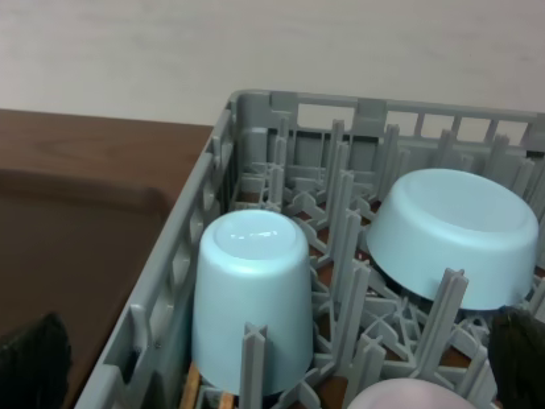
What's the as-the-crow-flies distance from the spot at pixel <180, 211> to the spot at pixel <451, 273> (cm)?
approx. 15.9 cm
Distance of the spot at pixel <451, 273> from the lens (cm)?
approx. 23.9 cm
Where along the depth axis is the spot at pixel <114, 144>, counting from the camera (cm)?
approx. 55.2 cm
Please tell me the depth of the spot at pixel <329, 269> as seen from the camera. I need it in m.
approx. 0.360 m
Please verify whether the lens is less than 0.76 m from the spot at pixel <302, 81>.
yes
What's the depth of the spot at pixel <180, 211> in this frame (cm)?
approx. 25.7 cm
